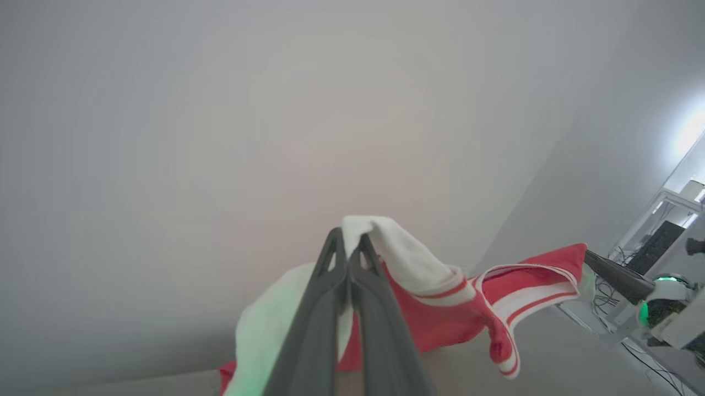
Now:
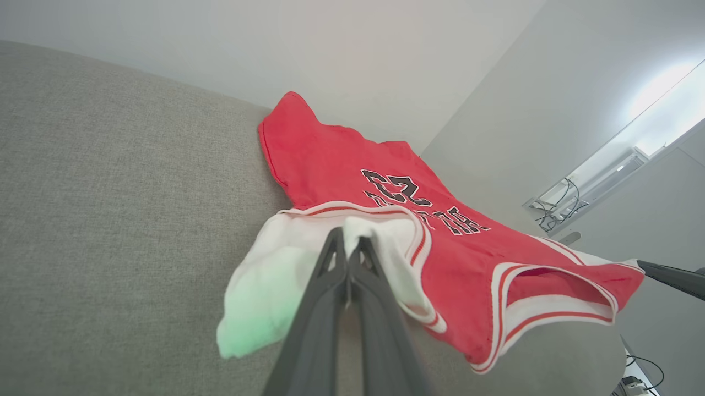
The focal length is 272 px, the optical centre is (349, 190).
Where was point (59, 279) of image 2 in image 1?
out of view
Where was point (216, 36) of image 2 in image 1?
[204, 274]
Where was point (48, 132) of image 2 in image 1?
out of view
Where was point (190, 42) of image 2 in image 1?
[172, 288]
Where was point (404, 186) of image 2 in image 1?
out of view
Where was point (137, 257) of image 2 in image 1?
out of view
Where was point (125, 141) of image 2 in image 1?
out of view
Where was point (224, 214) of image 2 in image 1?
out of view
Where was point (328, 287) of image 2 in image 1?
on the gripper
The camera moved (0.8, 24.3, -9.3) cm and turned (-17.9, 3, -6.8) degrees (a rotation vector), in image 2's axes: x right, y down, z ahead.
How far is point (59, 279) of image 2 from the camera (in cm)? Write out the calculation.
In image 1: out of view, so can't triangulate
Depth by eye: about 15.3 cm
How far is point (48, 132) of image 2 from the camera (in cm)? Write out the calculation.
In image 1: out of view, so can't triangulate
Depth by eye: about 21.3 cm
